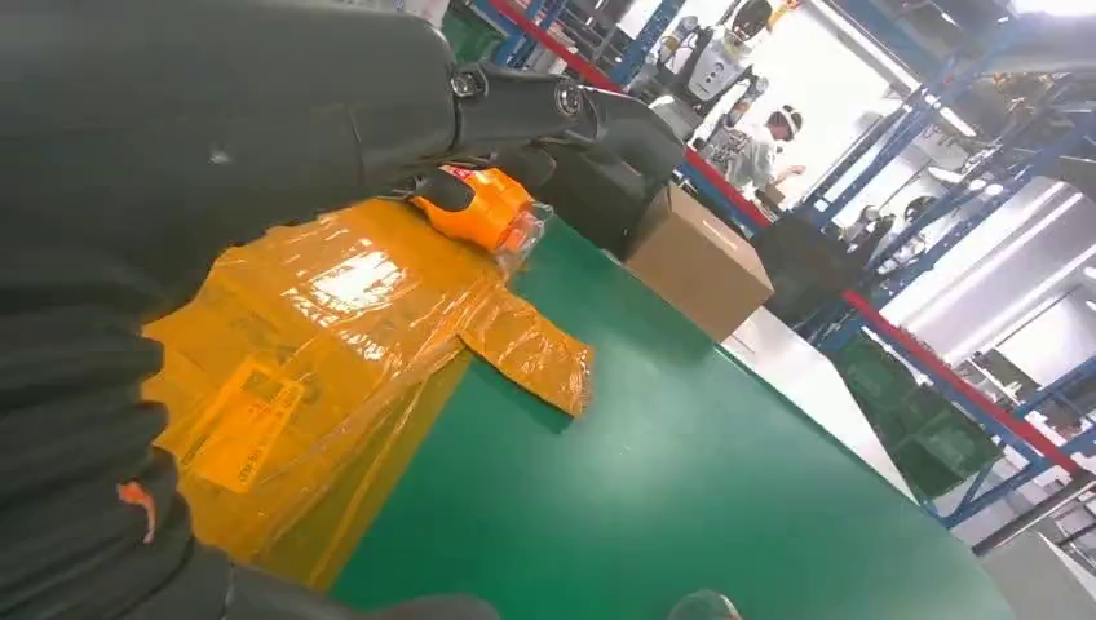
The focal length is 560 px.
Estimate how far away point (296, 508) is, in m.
0.270
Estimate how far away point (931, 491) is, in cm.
252.2
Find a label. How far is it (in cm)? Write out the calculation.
Location: (244, 419)
Edge pixels: (208, 407), (273, 442)
Apparent span = √((273 - 208)² + (442 - 407)²) = 74 px
Physical span ≈ 3.6 cm
Depth = focal length · physical span / apparent span = 560 · 3.6 / 74 = 27.2 cm
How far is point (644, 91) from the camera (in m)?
3.450
